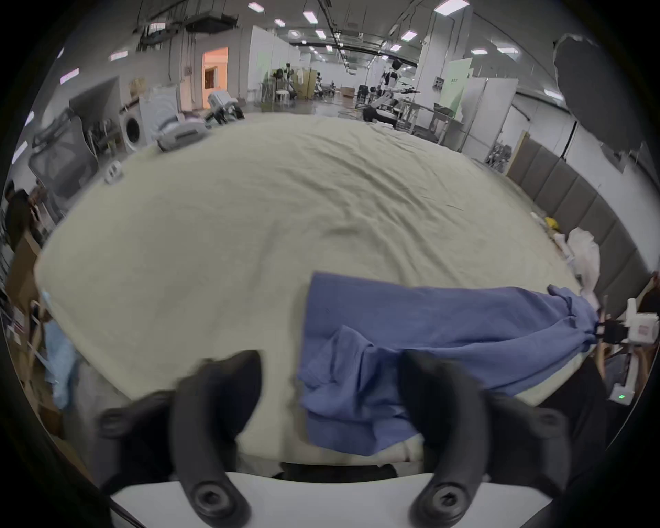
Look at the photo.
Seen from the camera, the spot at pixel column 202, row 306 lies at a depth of 151 millimeters.
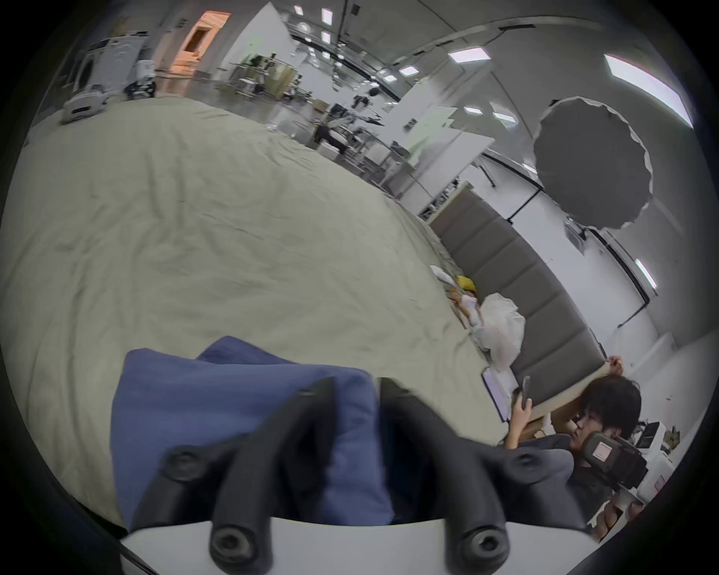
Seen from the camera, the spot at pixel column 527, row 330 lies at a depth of 623 millimeters.
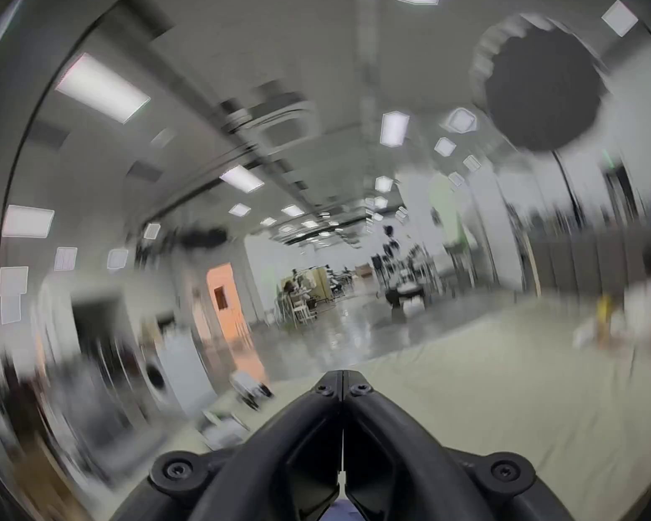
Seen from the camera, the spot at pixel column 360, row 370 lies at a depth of 1040 millimeters.
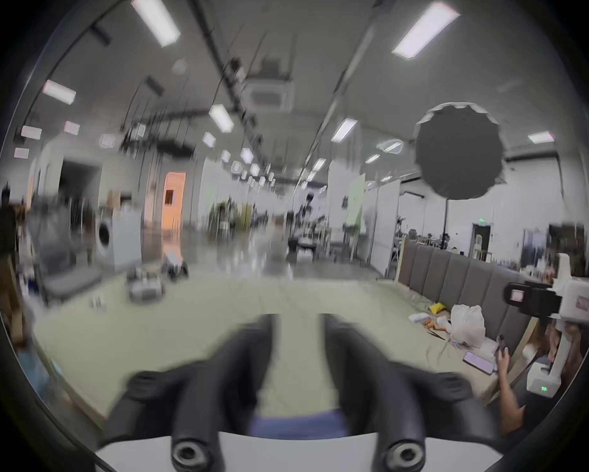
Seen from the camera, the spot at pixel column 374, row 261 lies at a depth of 3500 millimeters.
